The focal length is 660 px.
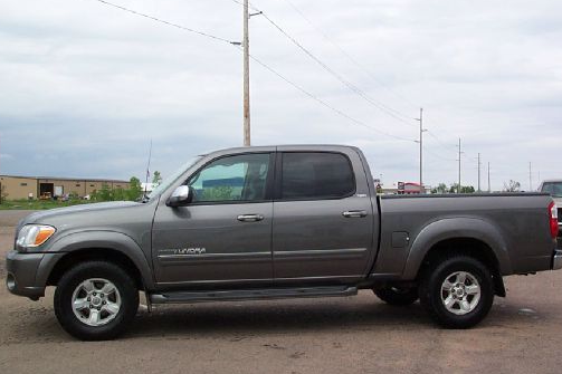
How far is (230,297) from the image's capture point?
6.61m

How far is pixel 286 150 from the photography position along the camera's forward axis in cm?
714

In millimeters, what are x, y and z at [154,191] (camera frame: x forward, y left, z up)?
(7126, 1367, -48)

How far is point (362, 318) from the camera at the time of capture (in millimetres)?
7683

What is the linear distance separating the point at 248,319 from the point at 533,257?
3.27 metres

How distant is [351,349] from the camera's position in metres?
6.18

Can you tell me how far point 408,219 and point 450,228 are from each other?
457 millimetres

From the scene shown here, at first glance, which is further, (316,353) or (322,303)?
(322,303)

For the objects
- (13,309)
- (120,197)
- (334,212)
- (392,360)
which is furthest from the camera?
(120,197)

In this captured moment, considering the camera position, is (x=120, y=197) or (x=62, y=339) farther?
(x=120, y=197)

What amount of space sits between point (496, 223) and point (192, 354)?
11.4 feet

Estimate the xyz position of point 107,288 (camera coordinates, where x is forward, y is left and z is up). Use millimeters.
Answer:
(6609, 1734, -1018)

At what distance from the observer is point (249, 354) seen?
6.07m

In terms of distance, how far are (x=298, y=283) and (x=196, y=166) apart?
5.36 feet

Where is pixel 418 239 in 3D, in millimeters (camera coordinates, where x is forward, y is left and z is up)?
(6893, -1442, -551)

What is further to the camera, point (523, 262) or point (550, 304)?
point (550, 304)

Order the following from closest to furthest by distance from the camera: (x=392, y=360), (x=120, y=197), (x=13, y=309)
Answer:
(x=392, y=360)
(x=13, y=309)
(x=120, y=197)

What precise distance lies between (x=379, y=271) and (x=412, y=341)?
0.81 m

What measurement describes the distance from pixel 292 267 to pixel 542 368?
2528mm

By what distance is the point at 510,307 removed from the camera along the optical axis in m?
8.31

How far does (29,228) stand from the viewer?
6.61 metres

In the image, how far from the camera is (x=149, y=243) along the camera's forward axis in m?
6.57

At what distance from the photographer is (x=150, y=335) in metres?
6.88
